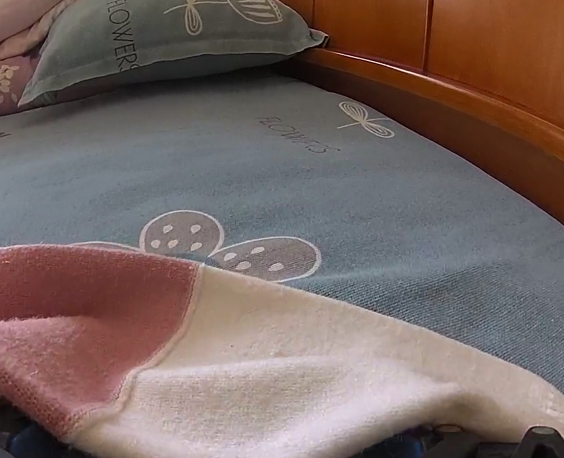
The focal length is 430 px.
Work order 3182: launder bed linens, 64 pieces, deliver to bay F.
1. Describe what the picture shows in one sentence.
A pink and cream knitted item lies on a bed with a blue-green patterned sheet and a matching pillow, beside glossy brown wood panelling.
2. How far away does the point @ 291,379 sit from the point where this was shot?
About 11.2 cm.
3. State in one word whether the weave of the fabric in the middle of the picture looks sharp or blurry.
Sharp
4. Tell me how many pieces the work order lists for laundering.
64 pieces
